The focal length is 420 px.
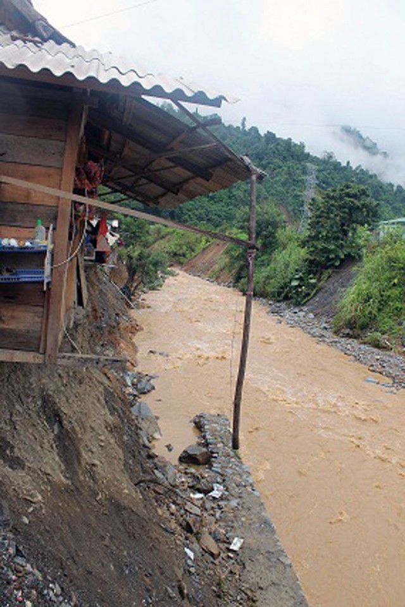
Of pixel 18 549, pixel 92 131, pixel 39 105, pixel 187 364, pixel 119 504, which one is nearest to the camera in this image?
pixel 18 549

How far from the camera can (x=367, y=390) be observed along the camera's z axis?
9.72 meters

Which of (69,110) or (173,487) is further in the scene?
(173,487)

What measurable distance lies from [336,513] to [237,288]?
66.4 feet

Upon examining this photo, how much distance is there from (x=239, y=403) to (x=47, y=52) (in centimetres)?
461

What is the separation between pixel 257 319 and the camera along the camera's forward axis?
1655 centimetres

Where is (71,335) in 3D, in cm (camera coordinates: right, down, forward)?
(-136, 33, 433)

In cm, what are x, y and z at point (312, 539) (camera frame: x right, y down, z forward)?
(124, 266, 469)

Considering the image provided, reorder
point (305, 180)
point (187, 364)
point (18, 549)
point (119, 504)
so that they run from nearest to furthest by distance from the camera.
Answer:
point (18, 549) → point (119, 504) → point (187, 364) → point (305, 180)

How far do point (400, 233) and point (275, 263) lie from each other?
7.61 metres

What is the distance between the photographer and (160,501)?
3.95 m

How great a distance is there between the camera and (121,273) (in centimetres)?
1481

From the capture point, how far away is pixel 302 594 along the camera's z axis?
11.2 feet

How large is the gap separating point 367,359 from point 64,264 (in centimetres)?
1065

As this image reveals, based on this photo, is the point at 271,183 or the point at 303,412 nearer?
the point at 303,412

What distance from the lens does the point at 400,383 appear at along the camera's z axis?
1016 centimetres

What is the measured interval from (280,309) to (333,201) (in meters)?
5.22

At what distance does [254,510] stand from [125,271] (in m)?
11.9

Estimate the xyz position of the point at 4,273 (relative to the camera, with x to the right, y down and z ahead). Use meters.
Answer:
(-1.24, -0.19, 2.61)

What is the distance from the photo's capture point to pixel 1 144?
8.71 ft

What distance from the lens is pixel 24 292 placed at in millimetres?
2695

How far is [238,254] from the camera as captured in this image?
25.4 metres

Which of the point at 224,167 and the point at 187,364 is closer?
the point at 224,167
